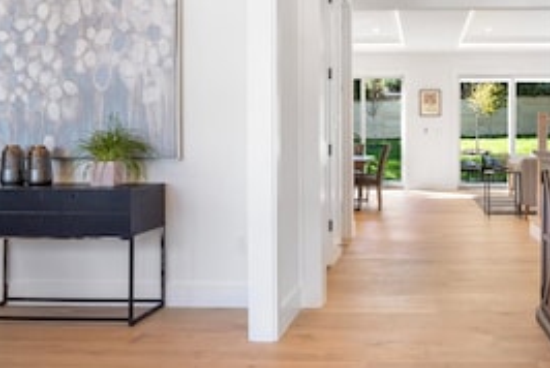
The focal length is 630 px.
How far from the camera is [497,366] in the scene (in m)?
2.68

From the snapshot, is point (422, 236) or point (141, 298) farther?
point (422, 236)

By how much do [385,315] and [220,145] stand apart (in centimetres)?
144

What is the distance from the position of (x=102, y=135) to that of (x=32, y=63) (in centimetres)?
70

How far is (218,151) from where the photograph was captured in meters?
4.01

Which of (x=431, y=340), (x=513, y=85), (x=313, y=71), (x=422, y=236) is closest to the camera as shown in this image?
(x=431, y=340)

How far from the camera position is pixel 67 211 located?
3699 mm

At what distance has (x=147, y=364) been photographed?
305 cm

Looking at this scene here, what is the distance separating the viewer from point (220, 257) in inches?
159

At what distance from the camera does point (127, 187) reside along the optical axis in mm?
3727

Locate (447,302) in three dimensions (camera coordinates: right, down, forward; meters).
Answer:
(1.07, 0.74, 3.79)

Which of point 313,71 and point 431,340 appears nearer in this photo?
point 431,340

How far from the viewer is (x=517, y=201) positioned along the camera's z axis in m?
8.09

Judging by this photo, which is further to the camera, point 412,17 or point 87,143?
point 412,17

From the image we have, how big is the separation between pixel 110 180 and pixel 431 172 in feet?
31.2

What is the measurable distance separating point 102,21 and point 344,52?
262cm

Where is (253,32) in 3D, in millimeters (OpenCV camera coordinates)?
(-91, -774, 3250)

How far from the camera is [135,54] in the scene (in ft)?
13.3

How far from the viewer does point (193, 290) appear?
13.4 ft

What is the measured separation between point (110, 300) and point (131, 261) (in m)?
0.50

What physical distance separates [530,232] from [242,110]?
3.95 m

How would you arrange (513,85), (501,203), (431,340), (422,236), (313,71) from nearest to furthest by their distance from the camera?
(431,340) < (313,71) < (422,236) < (501,203) < (513,85)

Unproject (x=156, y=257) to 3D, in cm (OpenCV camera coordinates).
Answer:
(-69, 44, 414)
